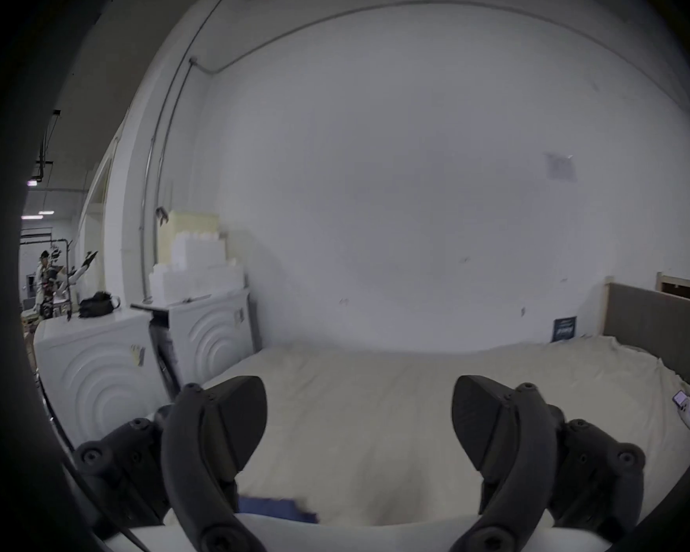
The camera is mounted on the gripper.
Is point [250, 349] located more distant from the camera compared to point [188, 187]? No
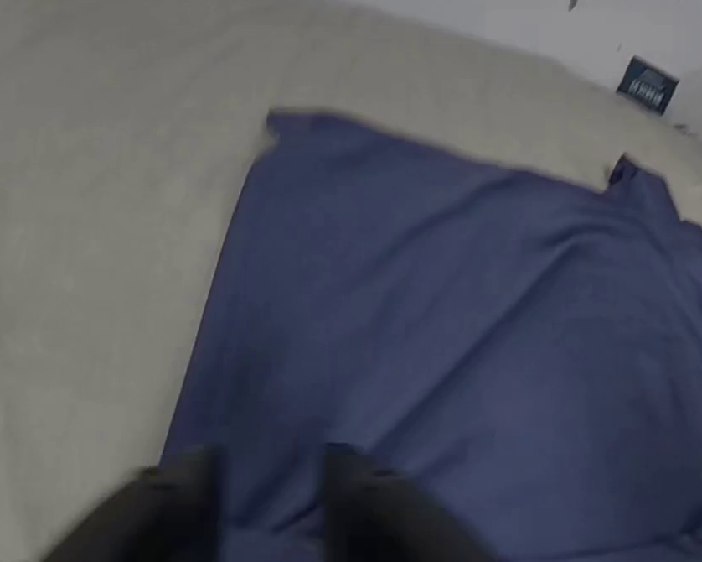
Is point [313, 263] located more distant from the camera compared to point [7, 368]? Yes
